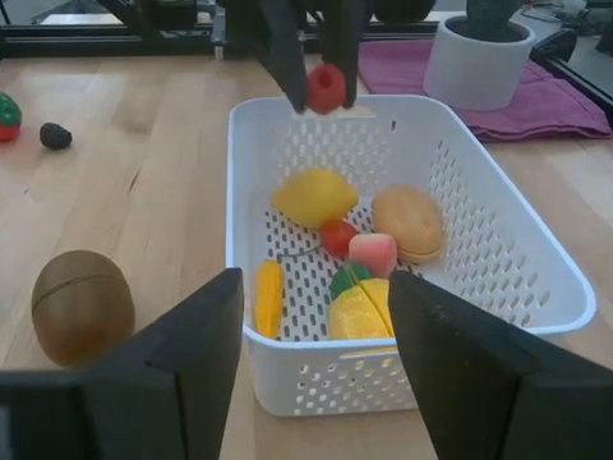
L/R of the basket at pixel x=507, y=276 w.r.t. gripper - right
jaw tips to the basket at pixel x=507, y=276 forward along the tool axis - 4.0 in
